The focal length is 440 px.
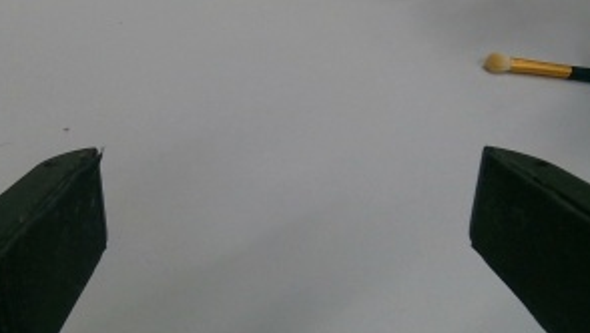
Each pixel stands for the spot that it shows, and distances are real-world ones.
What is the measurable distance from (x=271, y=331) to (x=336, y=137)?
0.105 meters

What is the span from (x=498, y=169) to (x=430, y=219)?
11.8cm

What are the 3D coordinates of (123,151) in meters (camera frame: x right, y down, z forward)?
(-0.086, -0.007, 0.209)

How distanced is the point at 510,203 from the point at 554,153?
178mm

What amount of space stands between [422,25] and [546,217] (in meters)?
0.250

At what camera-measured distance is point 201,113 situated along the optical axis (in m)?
0.231

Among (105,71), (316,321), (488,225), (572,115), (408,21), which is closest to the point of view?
(488,225)

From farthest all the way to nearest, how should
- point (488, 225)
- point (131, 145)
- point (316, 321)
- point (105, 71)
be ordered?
point (105, 71), point (131, 145), point (316, 321), point (488, 225)

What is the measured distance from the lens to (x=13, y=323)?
0.197ft

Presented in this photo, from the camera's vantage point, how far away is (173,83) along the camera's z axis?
0.242m

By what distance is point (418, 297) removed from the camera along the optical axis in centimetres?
18.4

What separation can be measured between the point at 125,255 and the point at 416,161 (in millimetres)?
146

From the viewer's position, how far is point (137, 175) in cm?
20.1

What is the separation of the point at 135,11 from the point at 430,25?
0.202 metres

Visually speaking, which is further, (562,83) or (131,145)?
(562,83)

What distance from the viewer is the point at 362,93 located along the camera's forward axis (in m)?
0.255

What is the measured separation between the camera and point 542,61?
0.925 ft

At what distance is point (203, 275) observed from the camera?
17.7 cm

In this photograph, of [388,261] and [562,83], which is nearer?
[388,261]

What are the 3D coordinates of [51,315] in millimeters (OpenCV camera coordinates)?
(-42, 26, 71)

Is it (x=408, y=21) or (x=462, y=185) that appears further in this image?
(x=408, y=21)

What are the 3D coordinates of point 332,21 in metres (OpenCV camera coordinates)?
(0.025, -0.099, 0.296)

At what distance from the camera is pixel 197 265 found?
0.179 m
